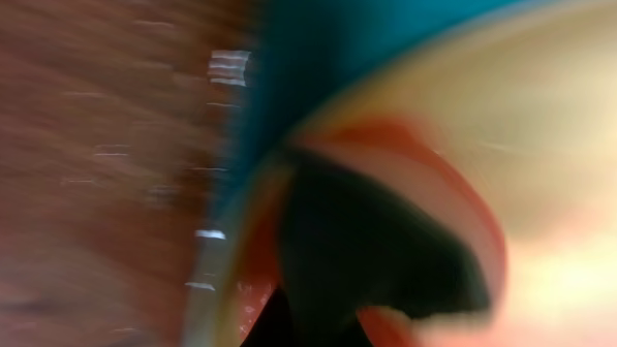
Between pixel [209, 117] and pixel [154, 288], what's closest to the camera?
=> Pixel [209, 117].
Estimate, in the real 3D scene, the distance from pixel [154, 288] to pixel [86, 251].
=> 2.6 centimeters.
Report the depth value at pixel [86, 251].
=> 11.1 centimeters.
At what distance from the camera does pixel [227, 162] appear?
=> 9.3 centimeters.
In this image, is pixel [319, 26] over 3 centimeters away from the camera? True or false?
=> True.
